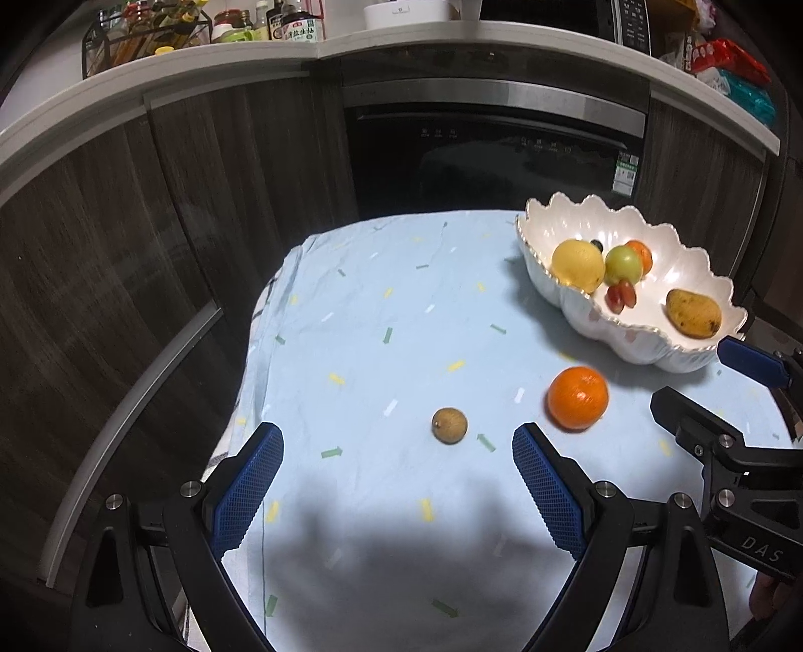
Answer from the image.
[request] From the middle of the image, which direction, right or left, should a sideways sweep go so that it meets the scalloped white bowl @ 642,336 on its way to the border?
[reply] right
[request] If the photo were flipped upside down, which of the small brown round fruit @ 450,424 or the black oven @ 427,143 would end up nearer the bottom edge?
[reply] the black oven
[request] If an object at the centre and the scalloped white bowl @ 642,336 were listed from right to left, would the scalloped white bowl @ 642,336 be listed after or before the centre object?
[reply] before
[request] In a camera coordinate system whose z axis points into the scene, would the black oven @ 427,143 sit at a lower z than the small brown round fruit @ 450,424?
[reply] no
